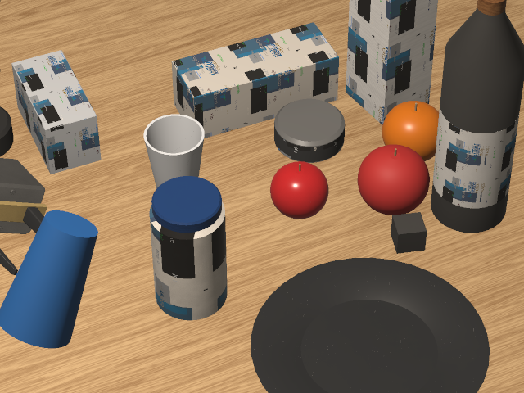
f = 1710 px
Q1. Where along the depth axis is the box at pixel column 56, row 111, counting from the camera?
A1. 6.6 feet

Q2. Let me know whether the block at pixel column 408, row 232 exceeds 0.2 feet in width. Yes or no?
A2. no

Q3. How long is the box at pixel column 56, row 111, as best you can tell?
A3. 0.5 feet

